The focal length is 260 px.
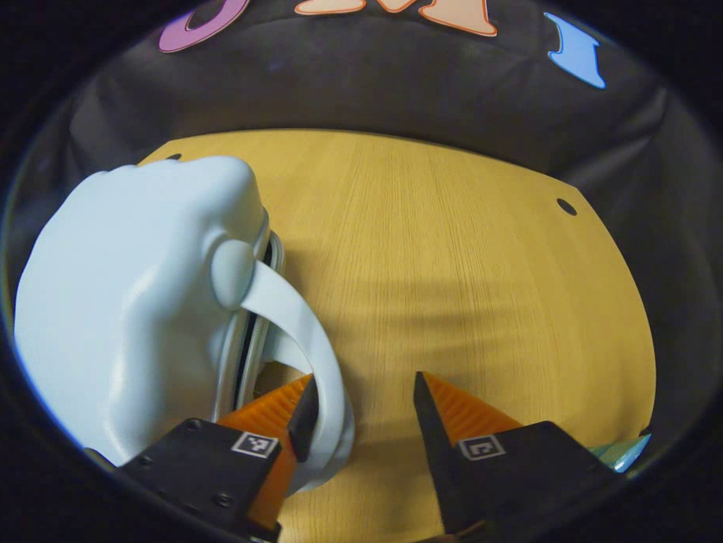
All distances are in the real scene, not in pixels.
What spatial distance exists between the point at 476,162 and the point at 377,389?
47.7 cm

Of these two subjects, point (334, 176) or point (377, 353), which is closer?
point (377, 353)

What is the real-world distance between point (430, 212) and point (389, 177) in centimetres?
9.4

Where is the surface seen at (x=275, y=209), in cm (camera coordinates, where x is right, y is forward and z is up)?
(-10.9, 29.8, 8.9)

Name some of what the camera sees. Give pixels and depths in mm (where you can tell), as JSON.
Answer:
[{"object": "wooden table", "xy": [468, 286], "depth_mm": 254}, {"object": "pale blue suitcase", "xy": [129, 310]}]

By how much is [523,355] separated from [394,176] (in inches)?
12.81

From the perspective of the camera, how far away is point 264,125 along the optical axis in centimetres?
42.1

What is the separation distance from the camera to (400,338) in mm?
217

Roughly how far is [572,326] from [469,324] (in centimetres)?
16.5

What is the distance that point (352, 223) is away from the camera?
29.2cm

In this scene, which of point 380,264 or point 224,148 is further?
point 224,148

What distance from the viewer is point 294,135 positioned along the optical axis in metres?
0.417

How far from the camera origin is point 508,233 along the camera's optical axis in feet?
1.011

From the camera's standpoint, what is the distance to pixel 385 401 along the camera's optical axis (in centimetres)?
18.3

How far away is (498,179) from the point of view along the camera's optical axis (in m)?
0.390

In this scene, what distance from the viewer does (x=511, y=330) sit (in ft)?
0.743

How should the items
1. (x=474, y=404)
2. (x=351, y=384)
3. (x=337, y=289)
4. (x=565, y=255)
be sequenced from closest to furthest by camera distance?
(x=474, y=404) < (x=351, y=384) < (x=337, y=289) < (x=565, y=255)

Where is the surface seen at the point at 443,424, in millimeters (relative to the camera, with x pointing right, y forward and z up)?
(35, 86, -75)
